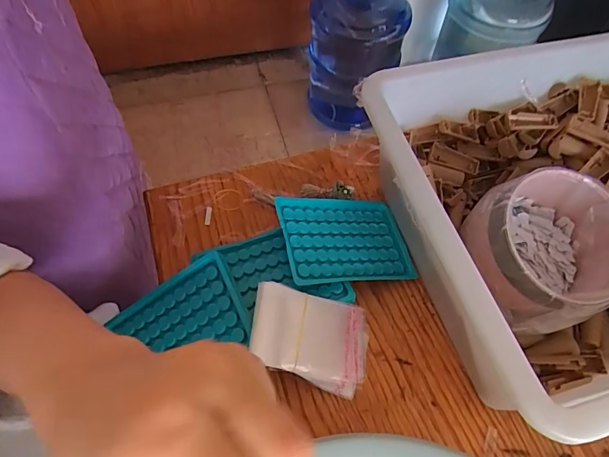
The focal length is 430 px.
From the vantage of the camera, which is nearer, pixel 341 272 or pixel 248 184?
pixel 341 272

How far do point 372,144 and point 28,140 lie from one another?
1.099ft

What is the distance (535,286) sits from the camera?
318 mm

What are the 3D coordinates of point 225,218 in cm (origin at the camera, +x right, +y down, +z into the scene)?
(-8.4, -1.1, 45.4)

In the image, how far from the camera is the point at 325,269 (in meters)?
0.39

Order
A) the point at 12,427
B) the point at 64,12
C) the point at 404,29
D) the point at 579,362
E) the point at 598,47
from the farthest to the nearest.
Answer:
the point at 404,29 → the point at 598,47 → the point at 64,12 → the point at 579,362 → the point at 12,427

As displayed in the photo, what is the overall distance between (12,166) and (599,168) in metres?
0.50

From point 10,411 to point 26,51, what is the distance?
227mm

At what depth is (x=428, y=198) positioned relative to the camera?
310 mm

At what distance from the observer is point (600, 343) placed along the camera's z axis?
14.29 inches

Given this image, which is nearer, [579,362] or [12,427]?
[12,427]

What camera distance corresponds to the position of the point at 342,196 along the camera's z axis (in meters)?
0.44

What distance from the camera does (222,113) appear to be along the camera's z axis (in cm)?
128.4

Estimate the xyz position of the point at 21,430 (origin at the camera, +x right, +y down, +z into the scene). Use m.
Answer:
(-0.170, 0.121, 0.257)

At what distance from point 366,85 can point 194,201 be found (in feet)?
0.71

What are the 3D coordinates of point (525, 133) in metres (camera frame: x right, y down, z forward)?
(0.221, -0.095, 0.425)

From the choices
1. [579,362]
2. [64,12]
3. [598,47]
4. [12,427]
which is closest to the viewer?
[12,427]

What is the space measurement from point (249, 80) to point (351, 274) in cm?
105.3

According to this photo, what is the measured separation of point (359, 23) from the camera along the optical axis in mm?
929

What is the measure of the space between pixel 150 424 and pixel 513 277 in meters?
0.29

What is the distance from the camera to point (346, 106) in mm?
1177

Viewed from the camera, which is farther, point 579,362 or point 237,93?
point 237,93

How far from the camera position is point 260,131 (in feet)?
4.00
